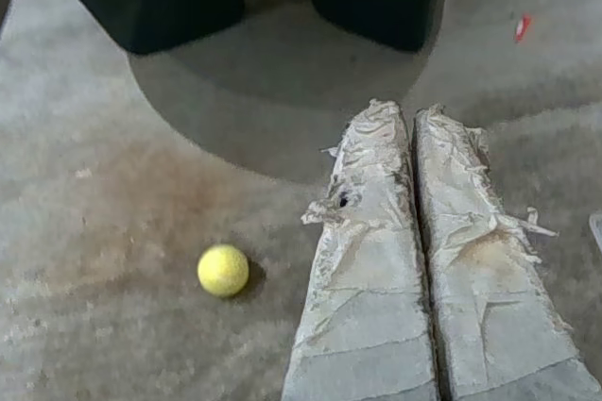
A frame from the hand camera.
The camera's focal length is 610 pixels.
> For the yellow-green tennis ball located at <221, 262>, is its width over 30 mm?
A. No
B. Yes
B
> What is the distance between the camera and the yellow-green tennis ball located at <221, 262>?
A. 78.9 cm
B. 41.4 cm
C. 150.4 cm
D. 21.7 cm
A
